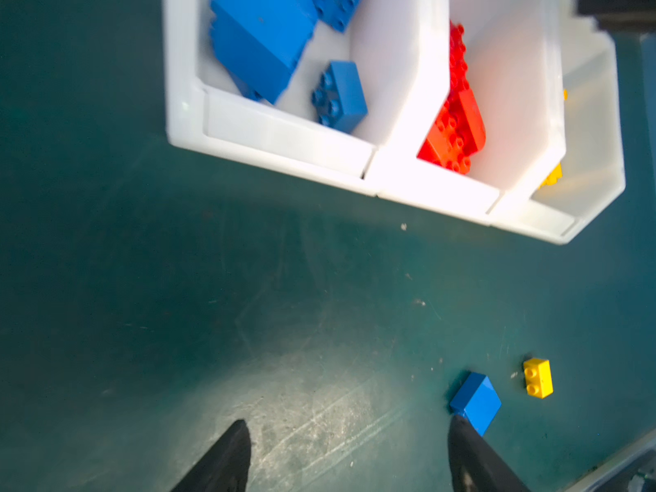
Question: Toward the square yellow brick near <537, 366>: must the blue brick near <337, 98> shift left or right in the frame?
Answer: right

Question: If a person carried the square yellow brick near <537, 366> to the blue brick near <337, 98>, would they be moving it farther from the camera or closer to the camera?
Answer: closer

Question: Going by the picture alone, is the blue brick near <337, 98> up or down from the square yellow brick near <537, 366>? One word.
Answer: up

